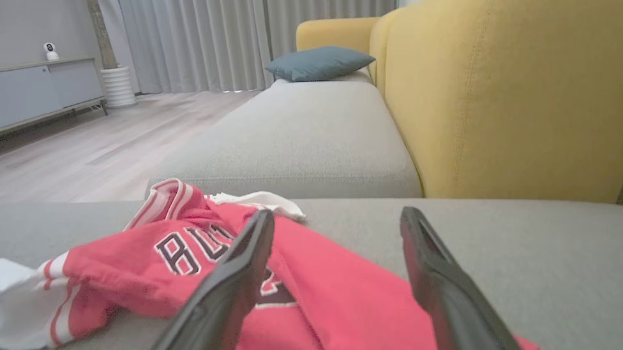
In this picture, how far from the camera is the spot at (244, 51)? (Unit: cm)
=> Around 363.7 centimeters.
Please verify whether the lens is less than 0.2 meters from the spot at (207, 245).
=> no
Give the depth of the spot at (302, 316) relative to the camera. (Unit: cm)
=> Looks like 21.7 centimeters.
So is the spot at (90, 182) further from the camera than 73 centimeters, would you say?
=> yes
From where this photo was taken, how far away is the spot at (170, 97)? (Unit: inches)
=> It's roughly 142.5 inches from the lens.
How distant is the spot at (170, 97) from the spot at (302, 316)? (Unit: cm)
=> approx 385.5 centimeters
